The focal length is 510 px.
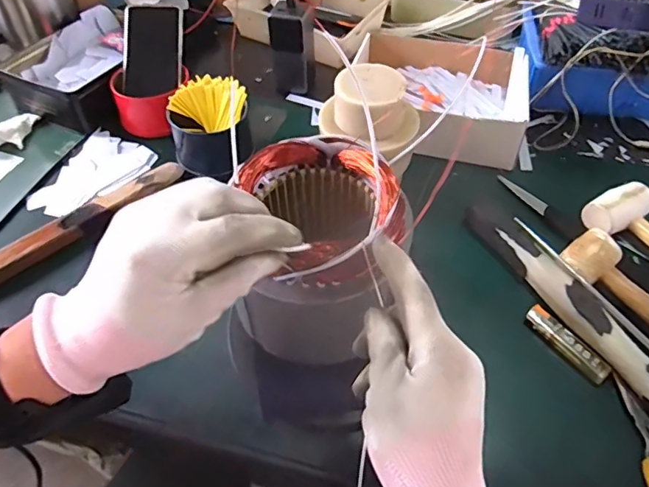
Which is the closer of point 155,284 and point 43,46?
point 155,284

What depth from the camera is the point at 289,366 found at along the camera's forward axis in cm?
46.1

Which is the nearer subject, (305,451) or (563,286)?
(305,451)

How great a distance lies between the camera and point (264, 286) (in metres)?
0.38

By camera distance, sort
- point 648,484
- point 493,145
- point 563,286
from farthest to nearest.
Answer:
point 493,145
point 563,286
point 648,484

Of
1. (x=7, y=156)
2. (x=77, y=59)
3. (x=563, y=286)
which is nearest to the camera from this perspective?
(x=563, y=286)

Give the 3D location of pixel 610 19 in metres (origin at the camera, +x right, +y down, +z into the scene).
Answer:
(0.391, -0.305, 0.634)

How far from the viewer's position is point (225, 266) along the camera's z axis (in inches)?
11.74

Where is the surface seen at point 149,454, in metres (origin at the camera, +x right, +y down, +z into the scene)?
(-0.193, 0.230, 0.615)

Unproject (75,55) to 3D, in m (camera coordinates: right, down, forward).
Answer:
(-0.378, -0.290, 0.765)

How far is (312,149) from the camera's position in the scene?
0.43 metres

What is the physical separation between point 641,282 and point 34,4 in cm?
91.4

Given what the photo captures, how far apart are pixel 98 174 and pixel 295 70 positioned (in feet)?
1.02

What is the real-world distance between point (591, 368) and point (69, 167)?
0.64 metres

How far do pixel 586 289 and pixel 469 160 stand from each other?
8.37 inches

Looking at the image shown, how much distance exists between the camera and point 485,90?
2.397 feet

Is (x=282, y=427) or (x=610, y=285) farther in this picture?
(x=610, y=285)

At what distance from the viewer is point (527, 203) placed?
1.982ft

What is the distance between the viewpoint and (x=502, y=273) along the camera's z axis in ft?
1.84

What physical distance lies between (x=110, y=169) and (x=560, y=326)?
0.57 m

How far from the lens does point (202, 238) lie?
0.27 metres

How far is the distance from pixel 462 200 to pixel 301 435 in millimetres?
327

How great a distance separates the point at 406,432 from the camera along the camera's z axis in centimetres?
29.0
